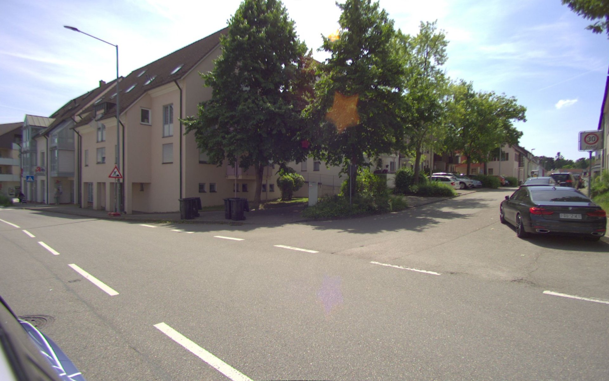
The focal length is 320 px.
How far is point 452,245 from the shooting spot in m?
8.61

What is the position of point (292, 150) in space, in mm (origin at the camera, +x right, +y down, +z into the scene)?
(-406, -2207, 18228)

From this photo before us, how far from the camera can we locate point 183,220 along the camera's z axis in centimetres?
1552

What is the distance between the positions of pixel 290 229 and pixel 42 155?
127 feet

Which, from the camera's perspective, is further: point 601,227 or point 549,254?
point 601,227

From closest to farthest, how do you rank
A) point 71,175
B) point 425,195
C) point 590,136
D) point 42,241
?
point 42,241 → point 590,136 → point 425,195 → point 71,175

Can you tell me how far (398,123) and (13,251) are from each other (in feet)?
54.8

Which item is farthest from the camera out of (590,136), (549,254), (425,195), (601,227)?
(425,195)

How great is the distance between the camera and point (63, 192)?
3591 centimetres

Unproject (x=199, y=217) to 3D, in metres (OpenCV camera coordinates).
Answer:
(-5.49, 1.46, 17.25)

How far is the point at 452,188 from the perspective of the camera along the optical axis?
89.3ft

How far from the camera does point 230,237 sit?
1092 centimetres

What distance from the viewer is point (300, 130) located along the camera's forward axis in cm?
1854

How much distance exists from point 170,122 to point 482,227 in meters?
20.5

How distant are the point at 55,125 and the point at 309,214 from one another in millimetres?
37672

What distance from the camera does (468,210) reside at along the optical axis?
1695 cm

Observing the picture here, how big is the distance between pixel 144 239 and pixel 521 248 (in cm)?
1102

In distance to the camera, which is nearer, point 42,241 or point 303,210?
point 42,241

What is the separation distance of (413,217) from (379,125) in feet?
18.3

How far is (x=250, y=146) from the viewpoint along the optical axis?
1717cm

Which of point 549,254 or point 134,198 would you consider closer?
point 549,254

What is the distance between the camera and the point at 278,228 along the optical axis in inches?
514

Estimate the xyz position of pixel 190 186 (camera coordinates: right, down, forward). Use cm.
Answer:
(-738, -16, 2145)
